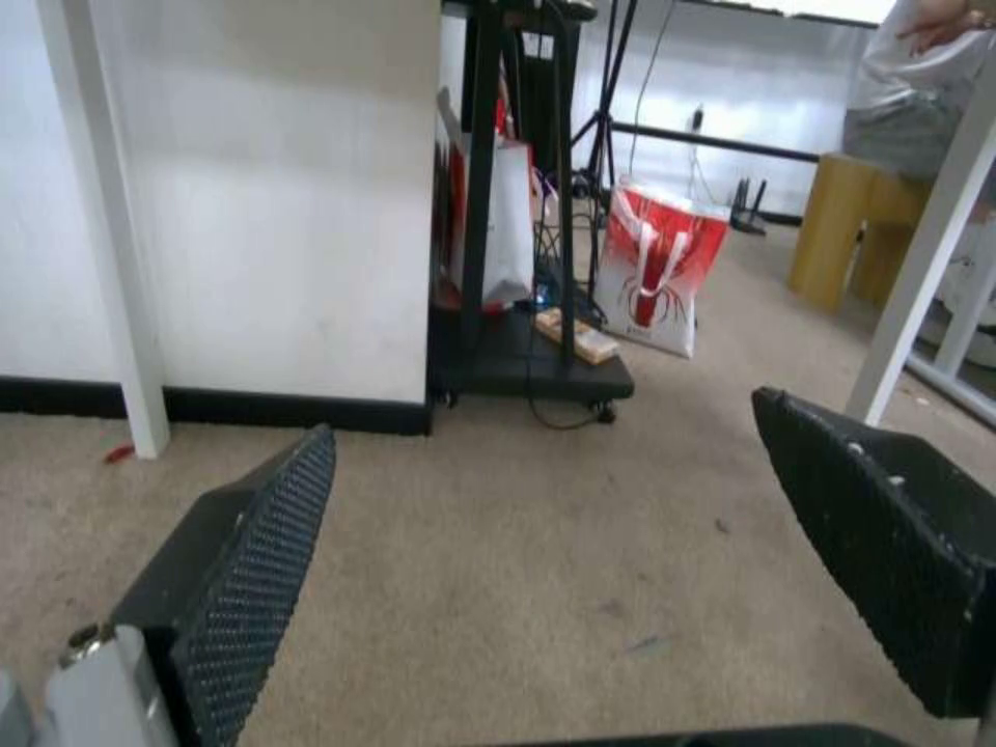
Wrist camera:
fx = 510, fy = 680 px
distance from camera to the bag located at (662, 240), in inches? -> 50.6
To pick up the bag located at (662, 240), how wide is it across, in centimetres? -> 25.6
